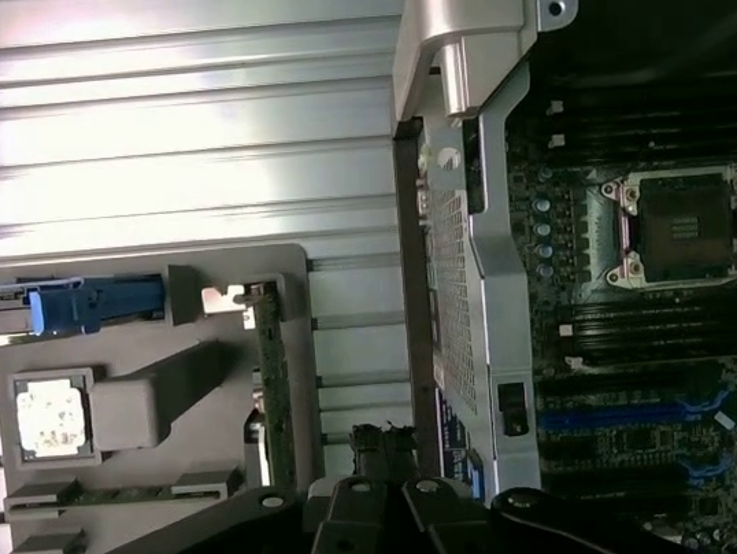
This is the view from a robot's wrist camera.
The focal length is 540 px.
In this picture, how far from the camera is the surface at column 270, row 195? 0.367 metres
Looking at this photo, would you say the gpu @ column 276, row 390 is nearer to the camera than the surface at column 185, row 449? Yes
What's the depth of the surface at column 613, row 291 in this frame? 0.349 metres
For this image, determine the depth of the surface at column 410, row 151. 0.347 metres
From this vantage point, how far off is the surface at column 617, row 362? 0.331 metres
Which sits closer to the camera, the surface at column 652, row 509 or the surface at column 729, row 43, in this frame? The surface at column 729, row 43
